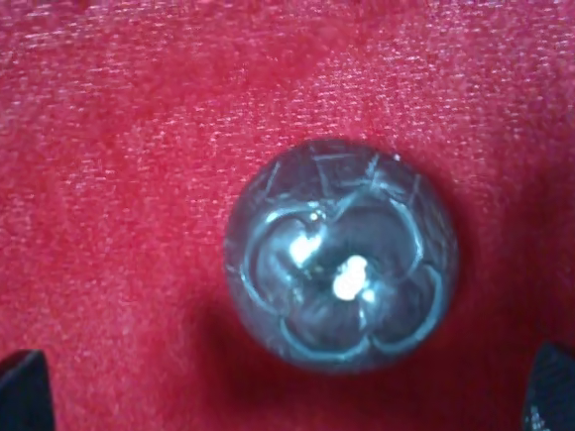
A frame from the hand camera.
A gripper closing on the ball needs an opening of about 5.6 centimeters.
